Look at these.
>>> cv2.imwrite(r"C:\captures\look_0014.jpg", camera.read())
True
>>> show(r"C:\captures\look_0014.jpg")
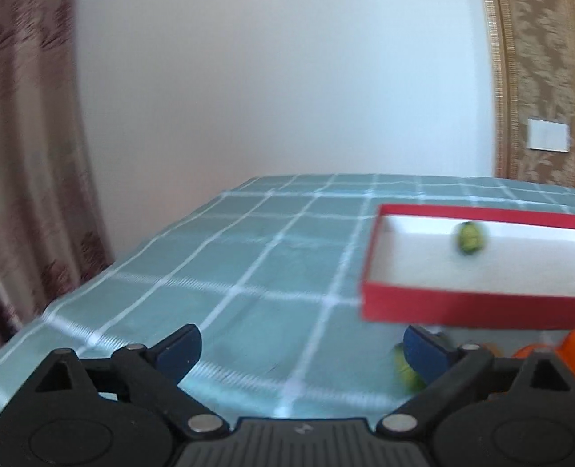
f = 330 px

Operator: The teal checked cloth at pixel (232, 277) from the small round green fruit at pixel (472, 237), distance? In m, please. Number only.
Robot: 0.248
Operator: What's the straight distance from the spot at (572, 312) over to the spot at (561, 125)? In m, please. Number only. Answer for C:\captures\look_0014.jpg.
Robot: 0.898
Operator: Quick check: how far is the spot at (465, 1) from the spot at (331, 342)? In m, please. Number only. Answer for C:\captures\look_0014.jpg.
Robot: 1.006
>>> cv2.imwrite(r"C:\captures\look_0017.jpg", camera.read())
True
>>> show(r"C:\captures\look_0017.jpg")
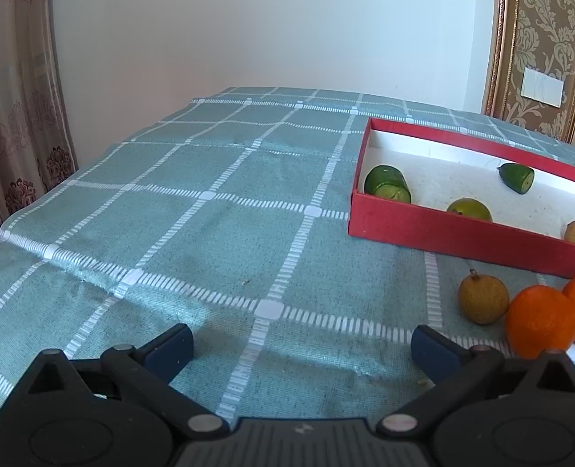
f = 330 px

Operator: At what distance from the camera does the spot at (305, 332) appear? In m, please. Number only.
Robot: 0.155
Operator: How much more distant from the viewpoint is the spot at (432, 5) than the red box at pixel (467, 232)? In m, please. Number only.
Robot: 0.470
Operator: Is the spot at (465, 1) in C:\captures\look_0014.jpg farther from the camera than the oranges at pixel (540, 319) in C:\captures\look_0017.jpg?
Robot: yes
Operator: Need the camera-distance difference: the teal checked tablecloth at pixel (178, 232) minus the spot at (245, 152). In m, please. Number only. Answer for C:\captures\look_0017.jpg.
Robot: -0.117
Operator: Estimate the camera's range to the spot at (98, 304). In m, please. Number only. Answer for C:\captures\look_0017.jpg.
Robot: 0.165
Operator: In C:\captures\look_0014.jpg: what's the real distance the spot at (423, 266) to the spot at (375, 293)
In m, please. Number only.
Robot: 0.103
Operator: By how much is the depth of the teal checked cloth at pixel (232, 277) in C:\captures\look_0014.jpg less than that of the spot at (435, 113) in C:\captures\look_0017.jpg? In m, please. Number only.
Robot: 0.215
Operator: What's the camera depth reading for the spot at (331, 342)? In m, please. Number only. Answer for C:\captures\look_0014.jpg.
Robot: 0.220
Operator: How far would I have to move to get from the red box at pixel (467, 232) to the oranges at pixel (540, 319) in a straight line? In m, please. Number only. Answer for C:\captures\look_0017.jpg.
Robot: 0.079
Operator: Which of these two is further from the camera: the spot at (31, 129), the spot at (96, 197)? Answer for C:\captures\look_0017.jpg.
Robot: spot at (31, 129)
